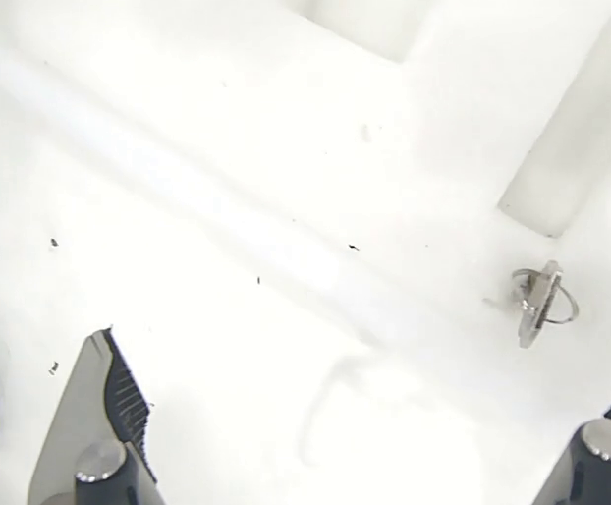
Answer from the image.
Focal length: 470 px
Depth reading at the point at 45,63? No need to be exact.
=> Around 21 centimetres
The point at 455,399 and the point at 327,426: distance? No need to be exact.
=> Around 7 centimetres
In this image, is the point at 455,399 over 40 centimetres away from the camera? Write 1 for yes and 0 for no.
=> 0
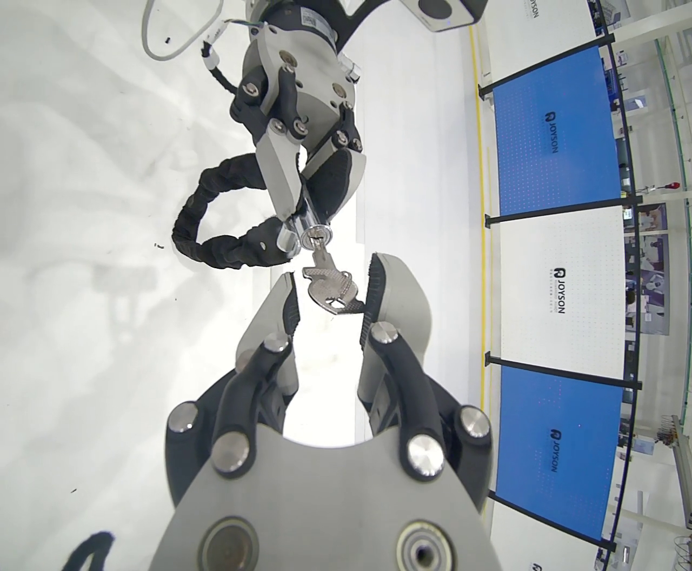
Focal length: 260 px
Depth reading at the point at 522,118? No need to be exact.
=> Around 245 centimetres
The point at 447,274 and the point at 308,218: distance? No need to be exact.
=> Around 218 centimetres
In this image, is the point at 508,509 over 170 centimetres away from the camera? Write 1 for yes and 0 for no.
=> 1
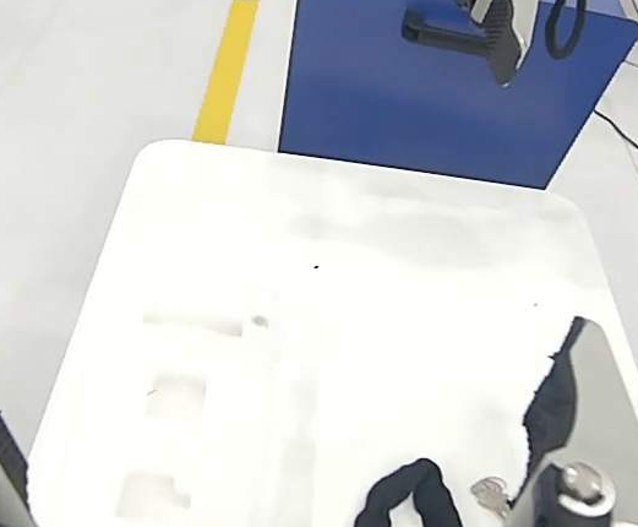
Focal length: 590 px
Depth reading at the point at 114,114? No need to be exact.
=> Around 172 centimetres
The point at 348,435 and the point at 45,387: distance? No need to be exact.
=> Around 84 centimetres
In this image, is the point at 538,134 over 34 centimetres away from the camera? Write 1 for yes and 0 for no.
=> 1
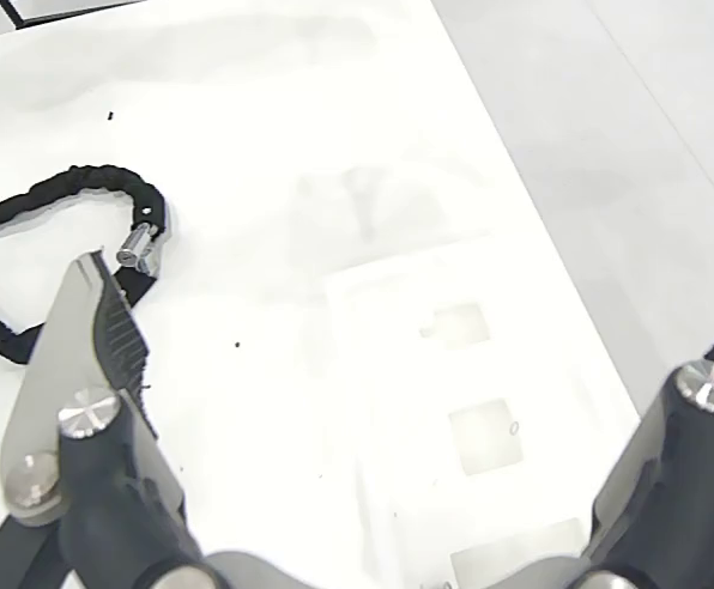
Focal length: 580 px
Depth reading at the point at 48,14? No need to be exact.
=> Around 145 centimetres
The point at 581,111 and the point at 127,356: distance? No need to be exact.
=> Around 139 centimetres
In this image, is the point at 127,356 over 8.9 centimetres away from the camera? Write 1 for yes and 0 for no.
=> 1
